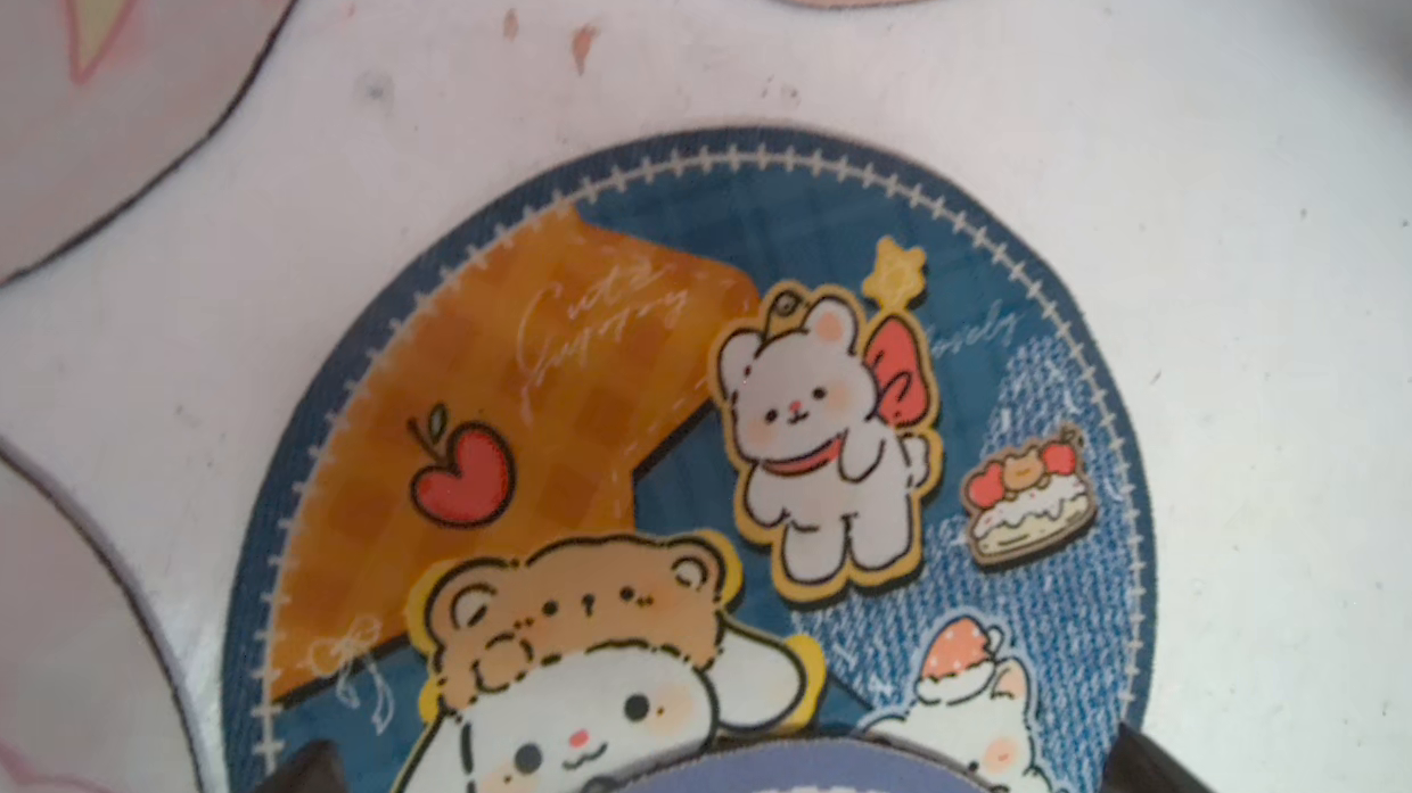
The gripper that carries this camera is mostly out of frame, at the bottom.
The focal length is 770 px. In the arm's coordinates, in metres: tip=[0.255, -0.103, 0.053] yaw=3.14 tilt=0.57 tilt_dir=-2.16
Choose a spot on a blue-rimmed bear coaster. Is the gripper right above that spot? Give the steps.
Blue-rimmed bear coaster: pixel (706, 473)
Where the gripper would land: (631, 651)
Offset right in the picture ≈ 0.014 m
Offset up in the picture ≈ 0.029 m
Picture right, in the arm's axes = (cos(yaw), sin(yaw)) = (cos(3.14), sin(3.14)) = (-1.000, 0.002)
Picture up, in the arm's axes = (-sin(yaw), cos(yaw)) = (-0.002, -1.000)
Move = offset right · picture right + offset up · picture up = 0.014 · (-1.000, 0.002) + 0.029 · (-0.002, -1.000) = (-0.014, -0.029) m
New position = tip + move = (0.255, -0.103) + (-0.014, -0.029) = (0.241, -0.132) m
Distance to move = √((-0.014)² + (-0.029)²) = 0.032 m
Lined up (within 0.02 m)? 0.032 ≥ 0.02, so no
